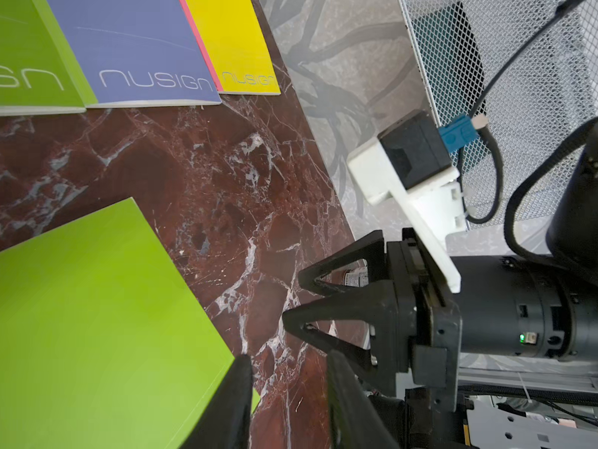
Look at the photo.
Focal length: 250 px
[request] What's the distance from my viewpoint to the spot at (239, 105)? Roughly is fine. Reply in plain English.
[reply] From where the picture was taken, the spot at (239, 105) is about 34 centimetres away.
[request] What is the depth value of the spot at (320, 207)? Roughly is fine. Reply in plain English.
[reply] The spot at (320, 207) sits 46 centimetres from the camera.
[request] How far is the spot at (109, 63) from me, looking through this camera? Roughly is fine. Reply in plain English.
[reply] The range from the camera to the spot at (109, 63) is 20 centimetres.
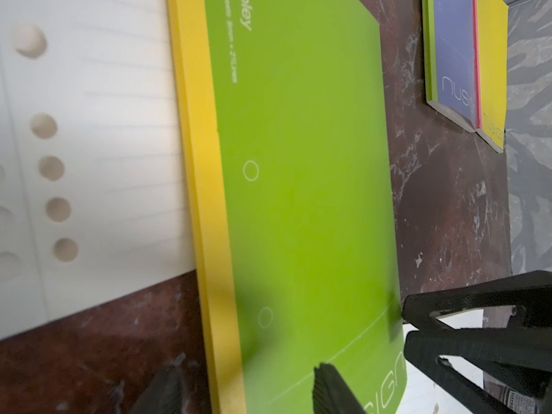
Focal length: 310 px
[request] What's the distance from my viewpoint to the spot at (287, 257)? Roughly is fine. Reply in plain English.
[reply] From where the picture was taken, the spot at (287, 257) is about 12 centimetres away.
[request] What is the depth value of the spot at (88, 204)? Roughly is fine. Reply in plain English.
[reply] The spot at (88, 204) sits 8 centimetres from the camera.
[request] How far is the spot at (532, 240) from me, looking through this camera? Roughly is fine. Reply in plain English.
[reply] The range from the camera to the spot at (532, 240) is 61 centimetres.
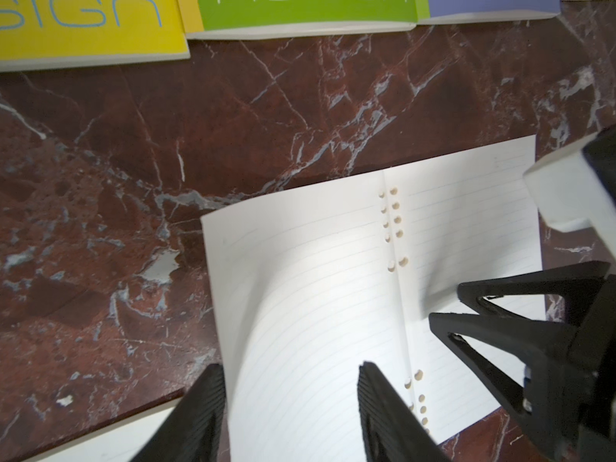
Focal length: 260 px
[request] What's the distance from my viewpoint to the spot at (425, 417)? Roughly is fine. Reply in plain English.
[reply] From where the picture was taken, the spot at (425, 417) is about 21 centimetres away.
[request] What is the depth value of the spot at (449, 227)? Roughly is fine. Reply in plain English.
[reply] The spot at (449, 227) sits 21 centimetres from the camera.
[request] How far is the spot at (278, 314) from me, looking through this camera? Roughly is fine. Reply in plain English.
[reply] The range from the camera to the spot at (278, 314) is 16 centimetres.
